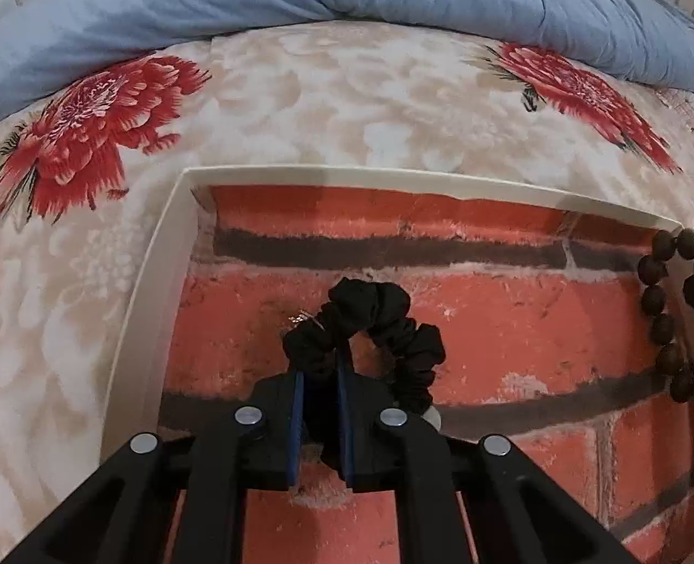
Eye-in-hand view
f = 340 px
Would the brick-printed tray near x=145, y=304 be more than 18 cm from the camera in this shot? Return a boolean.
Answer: False
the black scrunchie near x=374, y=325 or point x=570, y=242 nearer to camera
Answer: The black scrunchie near x=374, y=325 is closer to the camera.
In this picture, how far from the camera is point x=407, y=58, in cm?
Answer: Its depth is about 27.8 cm.
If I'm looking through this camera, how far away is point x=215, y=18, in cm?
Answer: Its depth is about 27.9 cm.
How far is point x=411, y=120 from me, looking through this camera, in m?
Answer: Looks like 0.216 m.
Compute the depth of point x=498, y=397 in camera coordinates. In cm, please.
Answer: Maybe 12.7 cm.
